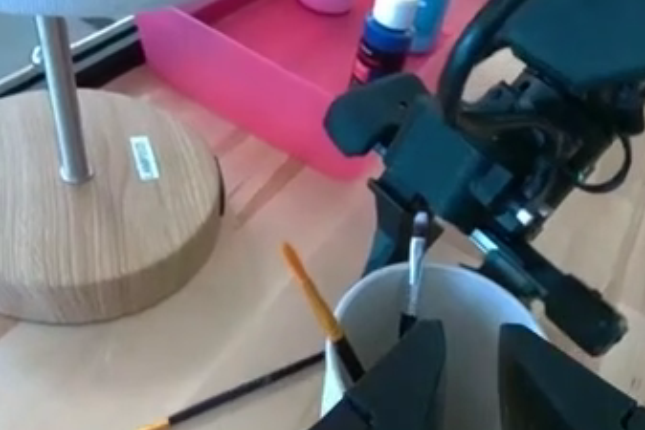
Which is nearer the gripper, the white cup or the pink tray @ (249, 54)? the white cup
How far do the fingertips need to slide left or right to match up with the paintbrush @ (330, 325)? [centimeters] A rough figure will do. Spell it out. four centimetres left
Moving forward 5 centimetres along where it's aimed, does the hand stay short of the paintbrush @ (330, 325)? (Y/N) Y
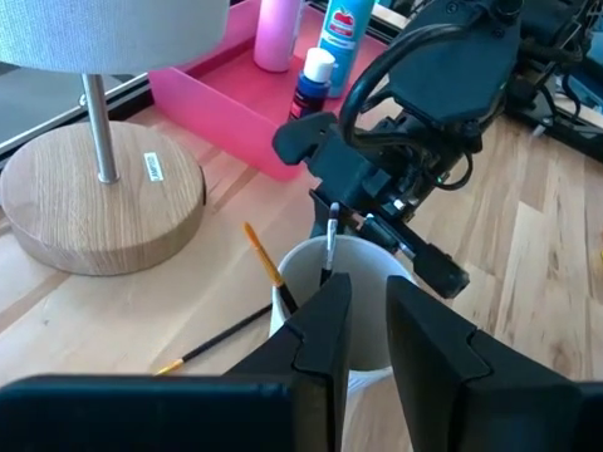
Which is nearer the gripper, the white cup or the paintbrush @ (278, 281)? the paintbrush
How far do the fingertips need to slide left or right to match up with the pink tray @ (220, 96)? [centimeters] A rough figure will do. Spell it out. eleven centimetres left
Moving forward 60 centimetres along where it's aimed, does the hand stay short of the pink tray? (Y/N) N
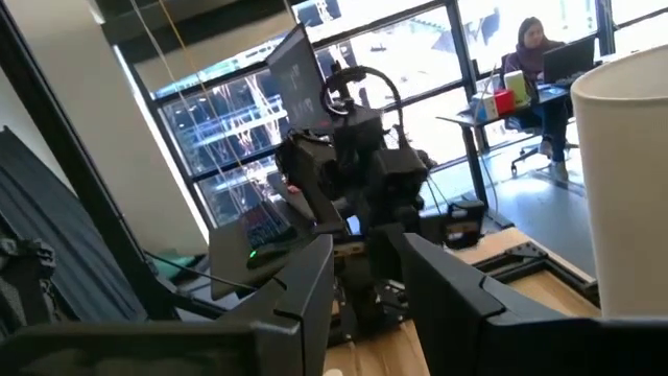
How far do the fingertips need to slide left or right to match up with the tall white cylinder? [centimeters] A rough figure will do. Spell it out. sixteen centimetres right
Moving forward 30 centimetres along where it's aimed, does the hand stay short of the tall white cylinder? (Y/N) N
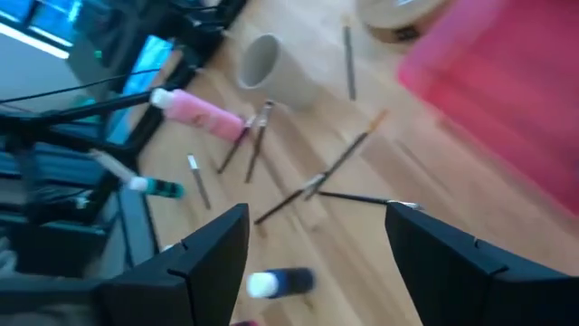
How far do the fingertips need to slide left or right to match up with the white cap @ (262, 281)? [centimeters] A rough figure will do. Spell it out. five centimetres left
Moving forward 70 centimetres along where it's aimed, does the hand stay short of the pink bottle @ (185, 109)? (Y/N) N
